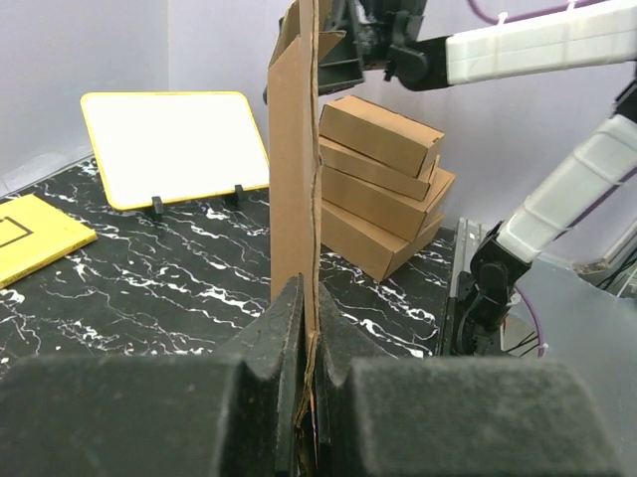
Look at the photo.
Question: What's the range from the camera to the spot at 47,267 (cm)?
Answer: Roughly 52.1 centimeters from the viewpoint.

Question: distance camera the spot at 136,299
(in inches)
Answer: 20.1 inches from the camera.

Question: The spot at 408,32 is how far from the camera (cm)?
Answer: Approximately 46.8 centimeters.

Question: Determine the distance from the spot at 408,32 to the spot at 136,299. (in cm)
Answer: My estimate is 48.0 centimeters.

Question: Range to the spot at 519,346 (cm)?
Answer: The camera is 58.1 centimeters from the spot at 519,346.

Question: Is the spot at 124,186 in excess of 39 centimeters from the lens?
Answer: Yes

